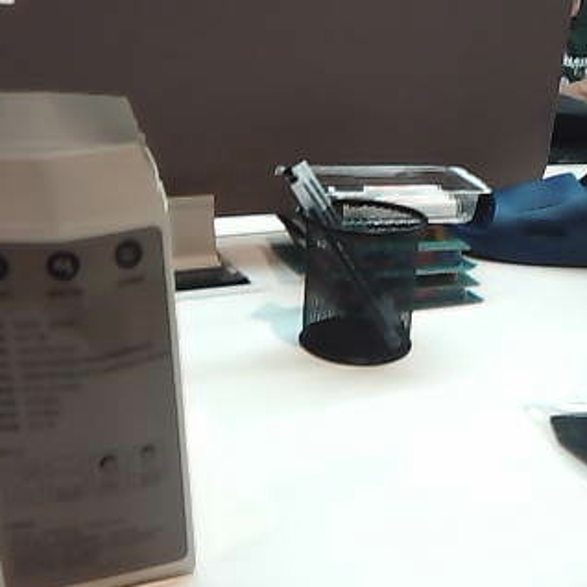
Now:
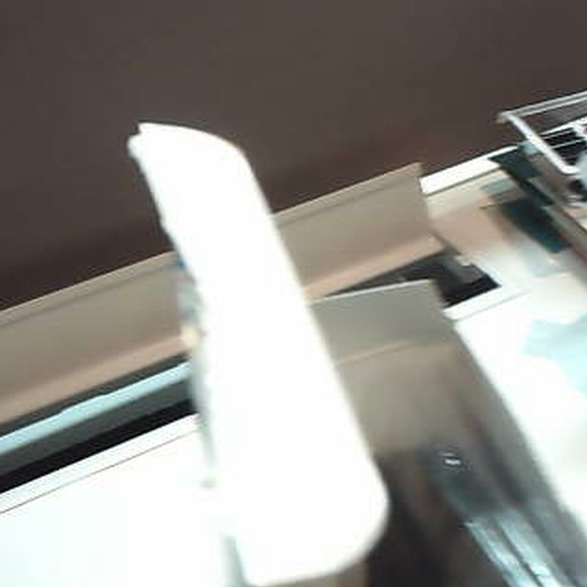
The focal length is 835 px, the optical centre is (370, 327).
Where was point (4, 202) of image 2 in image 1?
out of view
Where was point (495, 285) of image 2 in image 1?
[247, 282]
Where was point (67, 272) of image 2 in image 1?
out of view
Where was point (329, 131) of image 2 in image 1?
hidden
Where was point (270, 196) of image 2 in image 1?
hidden
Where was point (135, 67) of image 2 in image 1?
[1, 62]
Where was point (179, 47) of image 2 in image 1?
[39, 58]
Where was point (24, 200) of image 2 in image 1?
out of view
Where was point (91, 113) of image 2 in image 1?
out of view
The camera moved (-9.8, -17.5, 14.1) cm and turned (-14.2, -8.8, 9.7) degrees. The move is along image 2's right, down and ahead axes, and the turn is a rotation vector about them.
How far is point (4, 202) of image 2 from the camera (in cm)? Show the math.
Same point in image 1: out of view, so can't triangulate
Estimated depth ≈ 51.5 cm
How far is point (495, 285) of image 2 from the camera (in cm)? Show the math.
Same point in image 1: (247, 282)
Lens distortion: small
With the camera's turn undone = (247, 282) rotated by (14.2, 8.8, -9.7) degrees = (350, 81)
Disparity in y = 81 − 285 = -204 px
Pixels from centre = 81 − 327 = -246 px
Depth = (focal length × move down − pixels from centre × move ahead) / disparity = (835 × (-17.5) − (-246) × 14.1) / (-204) = (-14612.5 − (-3468.6)) / (-204) = -11143.9 / (-204) = 54.6 cm
